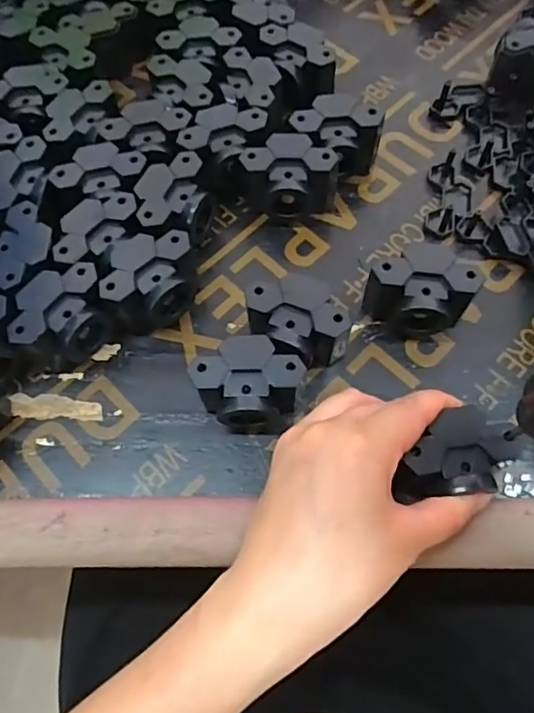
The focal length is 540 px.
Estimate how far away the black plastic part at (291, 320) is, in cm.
30.1
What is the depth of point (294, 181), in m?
0.33
